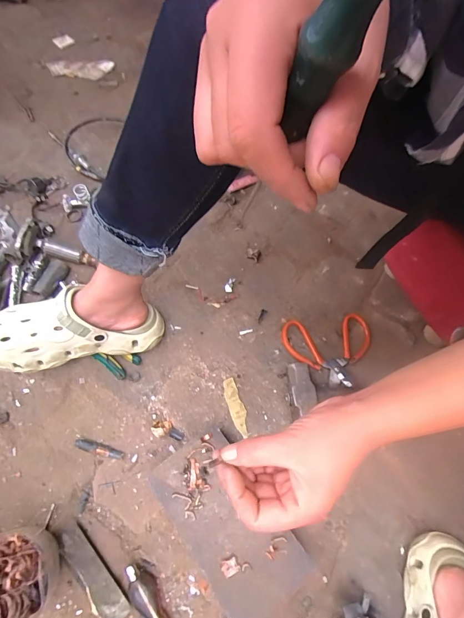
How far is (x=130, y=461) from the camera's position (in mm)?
518

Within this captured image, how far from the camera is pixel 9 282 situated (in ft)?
1.954

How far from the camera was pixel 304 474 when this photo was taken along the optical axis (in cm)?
25.2

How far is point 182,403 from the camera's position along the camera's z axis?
22.16 inches

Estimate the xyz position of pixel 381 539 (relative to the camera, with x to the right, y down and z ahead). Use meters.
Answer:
(0.221, 0.342, 0.507)

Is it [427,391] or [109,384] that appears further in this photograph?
[109,384]

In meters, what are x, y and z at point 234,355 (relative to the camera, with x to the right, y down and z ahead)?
(0.004, 0.083, 0.608)

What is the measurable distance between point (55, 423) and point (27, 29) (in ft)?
3.088

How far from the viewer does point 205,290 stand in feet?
2.147

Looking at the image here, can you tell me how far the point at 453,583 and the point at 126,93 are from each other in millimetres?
1119

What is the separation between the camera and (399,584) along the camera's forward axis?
484 mm

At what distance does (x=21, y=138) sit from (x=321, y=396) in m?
0.809

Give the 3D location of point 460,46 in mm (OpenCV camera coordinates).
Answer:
(151, -173, 226)

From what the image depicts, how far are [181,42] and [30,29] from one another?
0.888m

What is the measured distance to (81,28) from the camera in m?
0.867

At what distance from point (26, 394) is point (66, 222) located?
0.336m

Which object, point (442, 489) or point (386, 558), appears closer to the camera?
point (386, 558)

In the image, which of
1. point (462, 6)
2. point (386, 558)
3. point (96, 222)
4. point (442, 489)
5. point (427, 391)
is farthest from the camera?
point (442, 489)

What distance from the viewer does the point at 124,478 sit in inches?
20.09

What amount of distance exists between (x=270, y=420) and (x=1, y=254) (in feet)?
1.816

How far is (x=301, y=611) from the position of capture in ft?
1.516

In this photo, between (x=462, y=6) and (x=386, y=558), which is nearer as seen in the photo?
(x=462, y=6)

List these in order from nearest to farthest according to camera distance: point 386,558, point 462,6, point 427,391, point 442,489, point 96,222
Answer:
point 462,6
point 427,391
point 96,222
point 386,558
point 442,489
